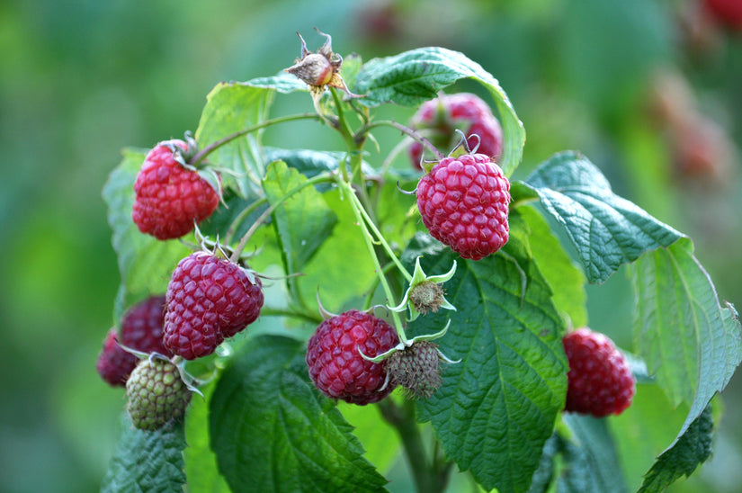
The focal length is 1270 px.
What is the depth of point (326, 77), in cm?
25.5
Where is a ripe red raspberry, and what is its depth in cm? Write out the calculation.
Location: (466, 204)
Edges: (448, 157), (486, 255)
Size in pixels = √((486 - 448)² + (255 - 157)²) = 105 px
True size ≈ 2.1 cm
Depth = focal length · true size / size in pixels = 1270 · 2.1 / 105 = 25.4 cm
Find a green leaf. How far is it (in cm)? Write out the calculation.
Location: (684, 327)
Edges: (661, 248), (704, 408)
Size in pixels = √((704 - 661)² + (408 - 248)²) = 166 px
True size ≈ 3.6 cm
Depth = focal length · true size / size in pixels = 1270 · 3.6 / 166 = 27.5 cm
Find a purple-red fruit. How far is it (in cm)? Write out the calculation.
Location: (209, 304)
Edges: (171, 350), (239, 266)
Size in pixels = √((239 - 171)² + (350 - 266)²) = 108 px
True size ≈ 2.2 cm
Depth = focal length · true size / size in pixels = 1270 · 2.2 / 108 = 25.9 cm
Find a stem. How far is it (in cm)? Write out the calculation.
Location: (373, 257)
Edges: (341, 180), (406, 342)
Size in pixels = √((406 - 341)² + (342 - 180)²) = 175 px
True size ≈ 3.6 cm
Depth = focal length · true size / size in pixels = 1270 · 3.6 / 175 = 26.1 cm
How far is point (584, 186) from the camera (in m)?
0.283
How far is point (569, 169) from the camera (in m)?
0.289
